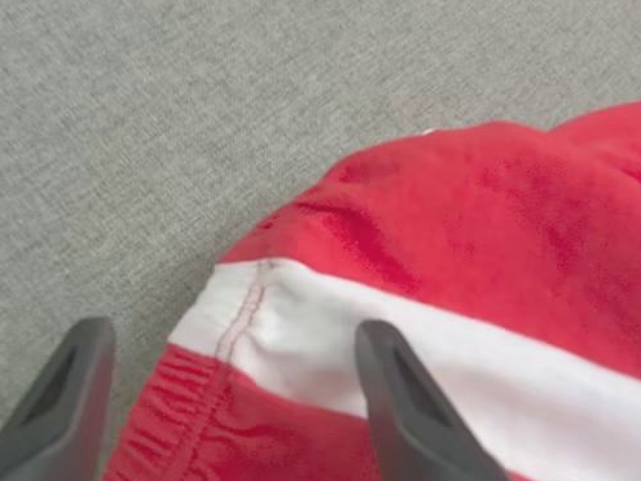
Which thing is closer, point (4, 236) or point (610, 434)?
point (610, 434)

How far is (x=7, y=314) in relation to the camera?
0.132m

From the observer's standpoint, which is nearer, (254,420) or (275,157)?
(254,420)

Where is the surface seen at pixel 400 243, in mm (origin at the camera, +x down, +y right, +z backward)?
(1, 15, -119)

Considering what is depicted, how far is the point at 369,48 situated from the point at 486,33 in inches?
2.04

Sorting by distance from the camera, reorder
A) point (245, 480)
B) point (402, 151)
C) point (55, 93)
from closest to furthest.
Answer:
point (245, 480)
point (402, 151)
point (55, 93)

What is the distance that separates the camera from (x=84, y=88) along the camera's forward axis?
0.162m

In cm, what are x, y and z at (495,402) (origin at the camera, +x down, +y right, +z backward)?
(2.9, 3.1, -11.2)

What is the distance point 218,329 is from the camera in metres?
0.117

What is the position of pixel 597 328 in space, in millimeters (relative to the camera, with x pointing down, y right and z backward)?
(16, 50, -118)

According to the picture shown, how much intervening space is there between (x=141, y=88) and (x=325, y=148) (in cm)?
5.4

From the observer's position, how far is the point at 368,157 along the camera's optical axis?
0.425ft

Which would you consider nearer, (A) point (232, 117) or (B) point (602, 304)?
(B) point (602, 304)

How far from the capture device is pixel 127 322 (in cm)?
14.2

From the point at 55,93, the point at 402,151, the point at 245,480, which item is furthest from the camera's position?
the point at 55,93

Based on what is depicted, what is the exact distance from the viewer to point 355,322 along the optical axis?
0.112 metres

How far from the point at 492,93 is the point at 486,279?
121 millimetres

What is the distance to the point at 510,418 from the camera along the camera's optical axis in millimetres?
113

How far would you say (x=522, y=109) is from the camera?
8.91 inches

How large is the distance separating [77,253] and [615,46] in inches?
8.97

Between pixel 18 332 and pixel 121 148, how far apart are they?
5.4 cm

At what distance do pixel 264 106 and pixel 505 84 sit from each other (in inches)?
3.65

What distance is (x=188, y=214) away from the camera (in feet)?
0.521
